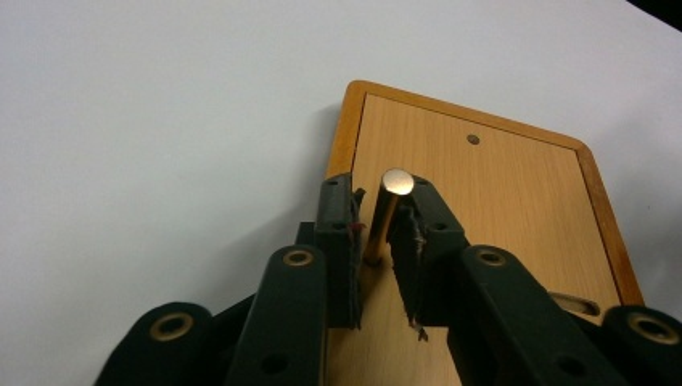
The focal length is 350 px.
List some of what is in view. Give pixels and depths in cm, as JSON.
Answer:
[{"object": "short brass peg", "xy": [388, 211], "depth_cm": 9.5}]

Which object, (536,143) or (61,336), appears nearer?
(61,336)

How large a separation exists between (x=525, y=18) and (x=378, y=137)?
0.668ft

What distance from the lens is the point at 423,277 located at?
0.261 ft

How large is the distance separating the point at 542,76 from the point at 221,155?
21.4 cm

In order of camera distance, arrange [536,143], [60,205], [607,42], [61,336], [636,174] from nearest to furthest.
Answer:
[61,336]
[60,205]
[536,143]
[636,174]
[607,42]

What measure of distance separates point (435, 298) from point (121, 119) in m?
0.15

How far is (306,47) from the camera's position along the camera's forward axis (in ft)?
0.66

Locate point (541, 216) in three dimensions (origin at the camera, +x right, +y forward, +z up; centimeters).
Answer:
(8.2, 14.3, -0.9)

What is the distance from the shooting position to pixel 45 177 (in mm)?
128

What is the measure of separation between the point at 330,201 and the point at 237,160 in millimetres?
72

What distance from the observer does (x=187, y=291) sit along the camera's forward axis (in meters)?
0.12

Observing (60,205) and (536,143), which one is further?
(536,143)

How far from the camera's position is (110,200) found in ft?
0.42

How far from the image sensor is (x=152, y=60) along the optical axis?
0.17 metres

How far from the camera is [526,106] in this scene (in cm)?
21.1

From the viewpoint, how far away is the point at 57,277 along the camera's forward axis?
0.11 meters

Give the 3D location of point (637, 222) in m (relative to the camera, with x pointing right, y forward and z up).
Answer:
(0.149, 0.174, -0.015)
